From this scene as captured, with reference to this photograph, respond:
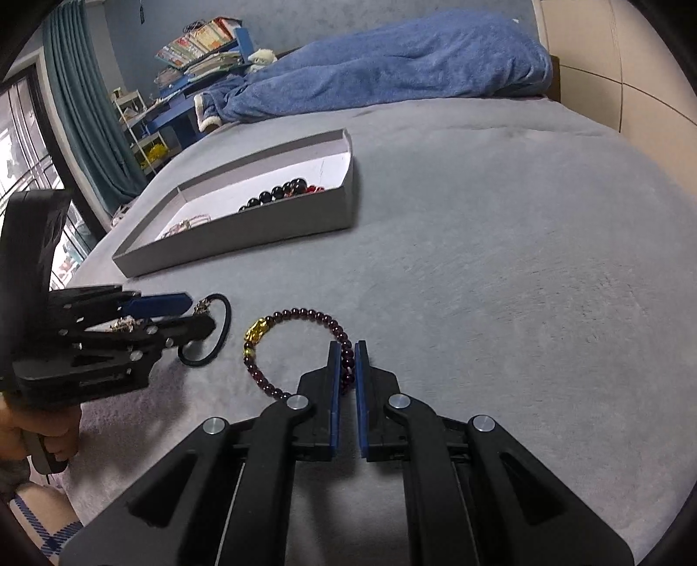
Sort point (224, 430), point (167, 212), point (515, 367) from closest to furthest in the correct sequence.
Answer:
point (224, 430) → point (515, 367) → point (167, 212)

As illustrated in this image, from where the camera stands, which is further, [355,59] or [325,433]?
[355,59]

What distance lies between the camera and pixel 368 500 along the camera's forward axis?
79 millimetres

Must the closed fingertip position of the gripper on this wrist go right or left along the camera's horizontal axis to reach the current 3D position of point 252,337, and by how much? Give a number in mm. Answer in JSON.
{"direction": "left", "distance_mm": 56}

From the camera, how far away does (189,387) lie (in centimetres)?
13.6

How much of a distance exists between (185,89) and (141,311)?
5.452 ft

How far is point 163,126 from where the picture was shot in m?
1.26

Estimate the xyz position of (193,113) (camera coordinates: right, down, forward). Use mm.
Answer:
(-1188, -1355, 1527)

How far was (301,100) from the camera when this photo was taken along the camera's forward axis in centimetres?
81.5

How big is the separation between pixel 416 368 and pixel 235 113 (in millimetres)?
1149

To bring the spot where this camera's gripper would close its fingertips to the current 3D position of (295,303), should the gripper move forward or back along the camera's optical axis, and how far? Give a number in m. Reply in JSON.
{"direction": "forward", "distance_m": 0.037}

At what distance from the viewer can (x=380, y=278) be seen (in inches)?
6.47

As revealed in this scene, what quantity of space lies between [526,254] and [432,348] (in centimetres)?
9.7

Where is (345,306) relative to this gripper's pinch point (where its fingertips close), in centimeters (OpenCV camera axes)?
(-0.1, -2.5, 2.6)

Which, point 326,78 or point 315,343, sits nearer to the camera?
point 315,343

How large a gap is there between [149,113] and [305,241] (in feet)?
6.10

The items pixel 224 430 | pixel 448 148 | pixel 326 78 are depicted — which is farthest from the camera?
pixel 326 78

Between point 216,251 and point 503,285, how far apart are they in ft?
0.76

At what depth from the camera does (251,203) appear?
0.874ft

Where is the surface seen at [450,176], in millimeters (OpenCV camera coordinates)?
(107, -112, 242)

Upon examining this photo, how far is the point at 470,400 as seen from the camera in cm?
10.0

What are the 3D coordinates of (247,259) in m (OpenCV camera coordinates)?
(-0.082, -0.023, 0.215)

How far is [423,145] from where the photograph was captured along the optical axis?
0.32 m

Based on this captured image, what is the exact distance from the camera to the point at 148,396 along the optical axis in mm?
135

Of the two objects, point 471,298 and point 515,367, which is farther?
point 471,298

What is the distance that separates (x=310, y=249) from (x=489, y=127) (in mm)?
405

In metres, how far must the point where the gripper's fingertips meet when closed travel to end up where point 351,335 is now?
0.01
